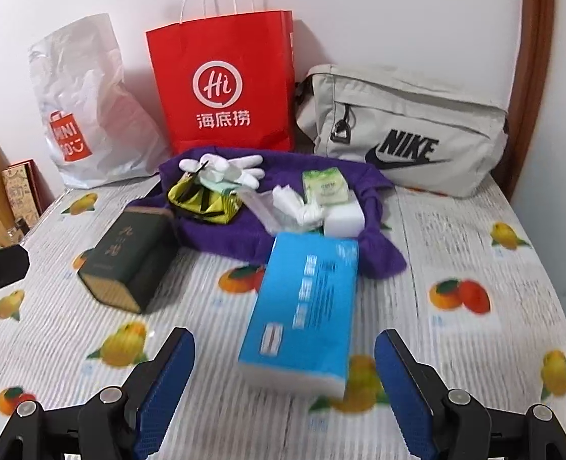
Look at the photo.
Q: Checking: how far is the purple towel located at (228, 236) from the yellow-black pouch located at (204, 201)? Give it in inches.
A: Roughly 4.0 inches
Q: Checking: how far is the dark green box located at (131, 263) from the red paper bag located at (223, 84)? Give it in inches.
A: Roughly 12.8 inches
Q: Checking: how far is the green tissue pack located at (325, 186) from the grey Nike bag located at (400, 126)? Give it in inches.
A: Roughly 6.8 inches
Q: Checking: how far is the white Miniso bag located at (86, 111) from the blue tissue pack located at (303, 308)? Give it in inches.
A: Roughly 18.2 inches
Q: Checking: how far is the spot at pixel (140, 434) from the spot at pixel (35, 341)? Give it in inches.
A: Roughly 14.7 inches
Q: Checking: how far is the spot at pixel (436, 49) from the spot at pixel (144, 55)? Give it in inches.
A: Roughly 23.4 inches
